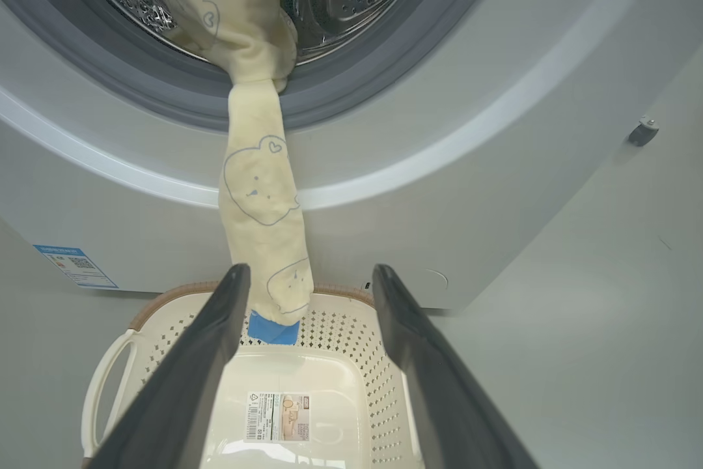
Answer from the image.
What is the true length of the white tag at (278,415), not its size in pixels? 3.0 inches.
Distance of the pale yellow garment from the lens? 9.3 inches.
